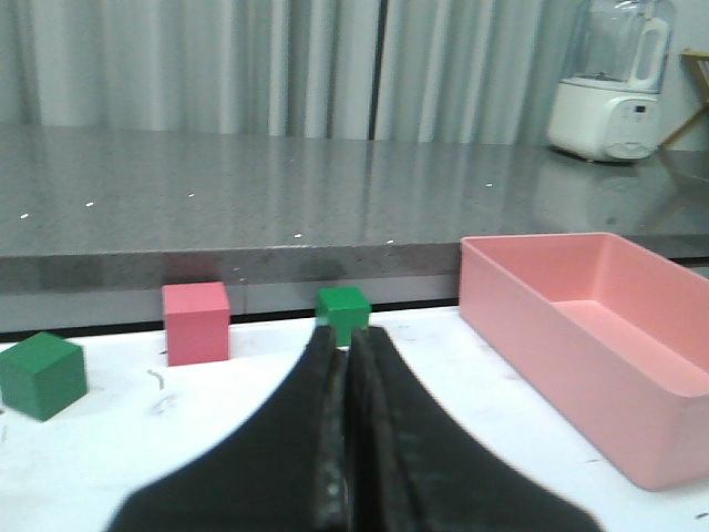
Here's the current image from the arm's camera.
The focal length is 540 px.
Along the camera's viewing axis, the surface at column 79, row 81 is 105.0 cm out.
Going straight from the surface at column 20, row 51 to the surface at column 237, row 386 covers 87.2 cm.
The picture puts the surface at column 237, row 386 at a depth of 51.9 cm.
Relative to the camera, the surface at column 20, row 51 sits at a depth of 102.3 cm.
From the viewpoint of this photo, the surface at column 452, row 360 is 59.0 cm away.
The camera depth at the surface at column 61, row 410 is 46.5 cm.
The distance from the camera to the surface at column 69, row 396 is 46.9 cm.
